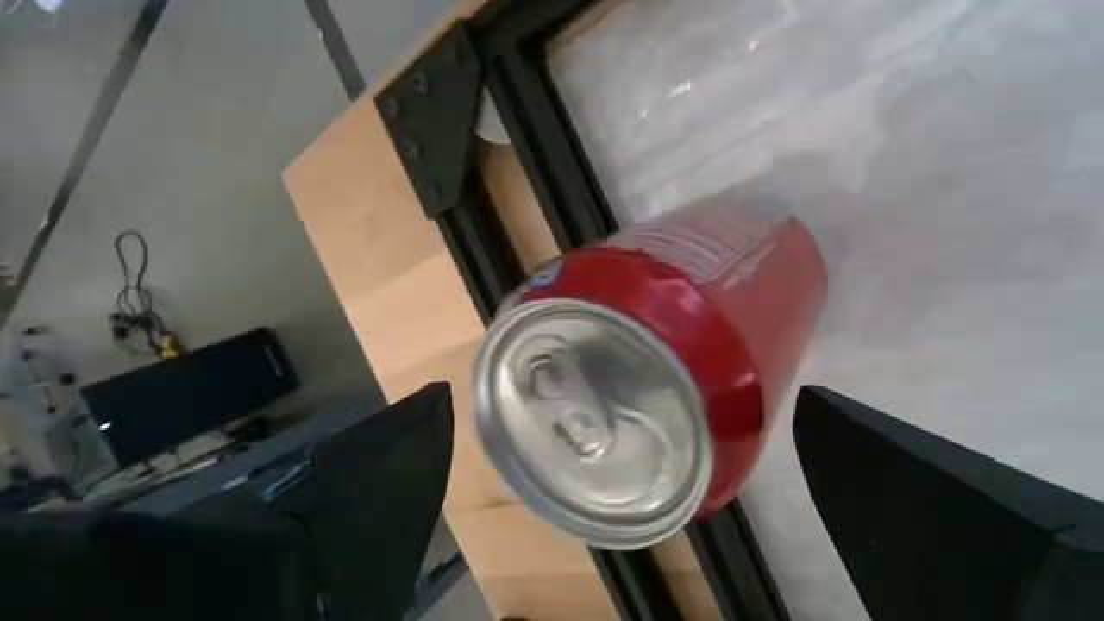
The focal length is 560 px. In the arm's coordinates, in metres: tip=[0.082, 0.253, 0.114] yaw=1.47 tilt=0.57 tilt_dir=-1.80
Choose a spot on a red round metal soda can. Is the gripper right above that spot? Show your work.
Red round metal soda can: at (647, 380)
Where the gripper would land: (608, 414)
Gap right in the image ≈ 0.008 m
Gap up in the image ≈ 0.009 m
Image right, in the arm's axes = (cos(yaw), sin(yaw)) = (cos(1.47), sin(1.47)) = (0.101, 0.995)
Image up, in the arm's axes = (-sin(yaw), cos(yaw)) = (-0.995, 0.101)
Move = gap right * image right + gap up * image up = 0.008 * (0.101, 0.995) + 0.009 * (-0.995, 0.101) = (-0.008, 0.009) m
Target = tip + move = (0.082, 0.253) + (-0.008, 0.009) = (0.074, 0.262) m
Length of the move = sqrt((-0.008)^2 + 0.009^2) = 0.012 m
Lined up (within 0.02 m)? 0.012 < 0.02, so yes
